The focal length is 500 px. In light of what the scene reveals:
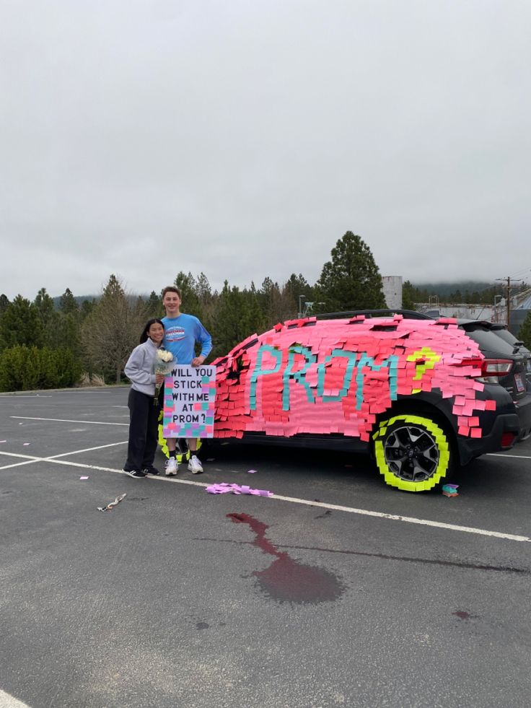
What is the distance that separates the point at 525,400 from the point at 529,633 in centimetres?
268

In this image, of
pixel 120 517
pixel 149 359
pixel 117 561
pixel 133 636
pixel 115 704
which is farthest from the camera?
pixel 149 359

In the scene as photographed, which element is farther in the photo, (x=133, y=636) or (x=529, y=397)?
(x=529, y=397)

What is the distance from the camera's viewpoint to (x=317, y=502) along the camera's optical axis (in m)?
4.50

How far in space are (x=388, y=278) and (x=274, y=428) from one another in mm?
34856

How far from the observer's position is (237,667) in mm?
2203

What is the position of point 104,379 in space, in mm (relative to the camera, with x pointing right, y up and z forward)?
(-10240, -1649, 31891)

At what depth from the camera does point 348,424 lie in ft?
16.2

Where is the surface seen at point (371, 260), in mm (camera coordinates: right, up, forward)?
(6972, 6187, 33125)

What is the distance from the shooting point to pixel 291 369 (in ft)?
17.3

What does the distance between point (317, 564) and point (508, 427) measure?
7.25 ft

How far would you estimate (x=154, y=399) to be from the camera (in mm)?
5656

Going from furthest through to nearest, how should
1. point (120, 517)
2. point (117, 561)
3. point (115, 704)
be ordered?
1. point (120, 517)
2. point (117, 561)
3. point (115, 704)

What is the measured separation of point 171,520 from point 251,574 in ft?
3.99

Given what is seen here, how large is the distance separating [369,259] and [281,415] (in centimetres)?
2927

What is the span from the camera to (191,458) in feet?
18.7

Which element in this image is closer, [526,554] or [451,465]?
[526,554]

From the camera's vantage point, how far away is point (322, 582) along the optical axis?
117 inches

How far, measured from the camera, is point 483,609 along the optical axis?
265cm

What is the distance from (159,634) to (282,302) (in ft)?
169

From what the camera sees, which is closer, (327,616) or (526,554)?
(327,616)

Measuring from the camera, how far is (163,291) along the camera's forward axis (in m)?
5.67

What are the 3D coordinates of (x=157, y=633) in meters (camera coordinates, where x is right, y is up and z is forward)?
(-0.53, -1.38, 2.48)
